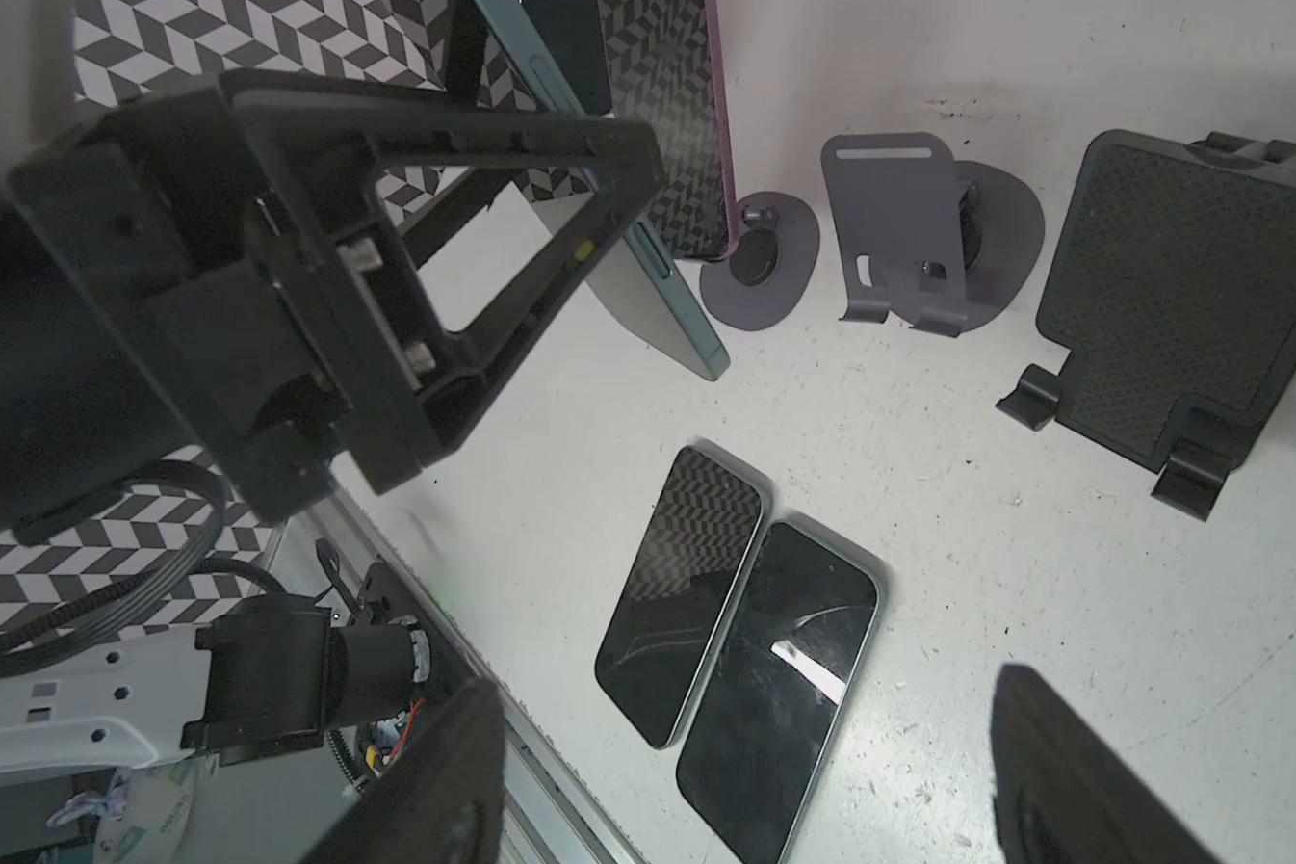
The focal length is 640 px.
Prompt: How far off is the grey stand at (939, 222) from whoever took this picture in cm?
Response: 25.7cm

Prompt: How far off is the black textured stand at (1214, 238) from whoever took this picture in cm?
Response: 17.7cm

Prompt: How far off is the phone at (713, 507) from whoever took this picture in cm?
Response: 36.0cm

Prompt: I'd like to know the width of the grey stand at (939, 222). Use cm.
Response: 10.1cm

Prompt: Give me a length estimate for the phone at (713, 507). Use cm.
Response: 14.6cm

